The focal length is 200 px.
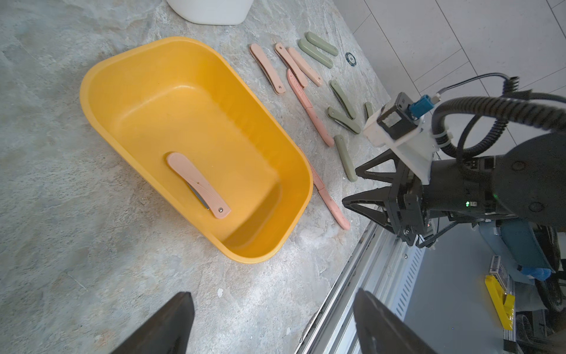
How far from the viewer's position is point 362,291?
8.9cm

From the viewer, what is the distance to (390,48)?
600mm

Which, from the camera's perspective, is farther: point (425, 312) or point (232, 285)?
point (425, 312)

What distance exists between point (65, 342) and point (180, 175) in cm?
16.8

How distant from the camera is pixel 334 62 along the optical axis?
0.497 meters

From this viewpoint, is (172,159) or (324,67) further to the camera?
(324,67)

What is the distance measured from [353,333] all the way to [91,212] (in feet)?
1.262

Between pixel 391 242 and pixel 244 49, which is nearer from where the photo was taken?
pixel 244 49

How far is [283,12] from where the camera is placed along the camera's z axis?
1.466ft

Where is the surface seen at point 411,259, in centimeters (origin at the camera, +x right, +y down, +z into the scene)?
(30.0, 15.4, 43.6)

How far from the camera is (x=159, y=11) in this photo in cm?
29.5

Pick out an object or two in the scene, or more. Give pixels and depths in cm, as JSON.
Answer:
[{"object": "yellow box", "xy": [122, 91], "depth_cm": 21.3}, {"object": "table", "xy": [61, 214], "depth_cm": 18.8}]

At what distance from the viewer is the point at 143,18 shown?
0.920 ft

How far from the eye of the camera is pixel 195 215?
0.797ft

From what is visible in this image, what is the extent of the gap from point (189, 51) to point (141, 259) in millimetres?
229

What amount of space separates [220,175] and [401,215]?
0.237 meters

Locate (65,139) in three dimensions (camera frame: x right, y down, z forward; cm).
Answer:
(-21.7, -4.4, 20.4)

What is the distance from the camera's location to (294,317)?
0.276 m
